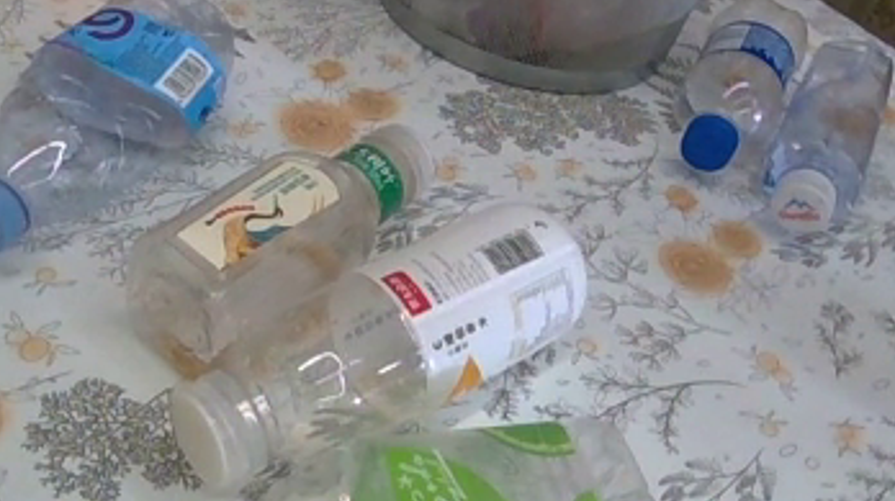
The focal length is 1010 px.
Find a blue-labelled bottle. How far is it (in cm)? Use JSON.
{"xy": [119, 91], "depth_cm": 49.6}
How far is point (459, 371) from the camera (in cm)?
39.5
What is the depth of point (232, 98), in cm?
57.4
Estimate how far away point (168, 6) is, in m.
0.55
